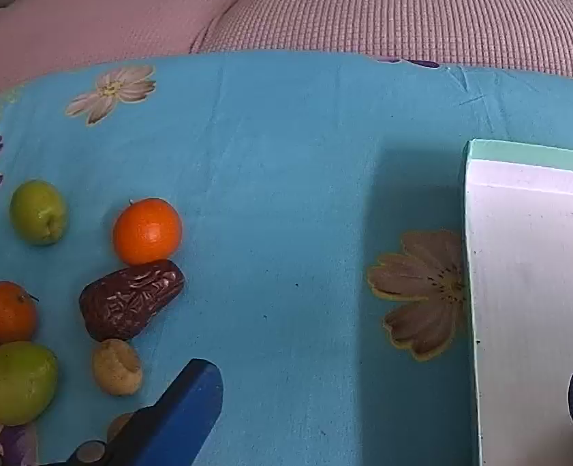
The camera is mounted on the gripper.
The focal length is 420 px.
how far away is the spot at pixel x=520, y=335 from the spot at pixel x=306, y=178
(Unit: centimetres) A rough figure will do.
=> Roughly 14 cm.
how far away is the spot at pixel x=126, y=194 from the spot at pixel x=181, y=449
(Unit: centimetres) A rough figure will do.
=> Roughly 19 cm.
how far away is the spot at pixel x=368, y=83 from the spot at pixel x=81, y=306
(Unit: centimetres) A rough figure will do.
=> Roughly 23 cm.
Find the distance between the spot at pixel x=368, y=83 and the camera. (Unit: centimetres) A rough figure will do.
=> I'd say 29 cm.
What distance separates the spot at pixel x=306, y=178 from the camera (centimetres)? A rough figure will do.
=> Approximately 24 cm.
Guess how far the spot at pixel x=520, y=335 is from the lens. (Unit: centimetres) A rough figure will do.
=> I'd estimate 16 cm.
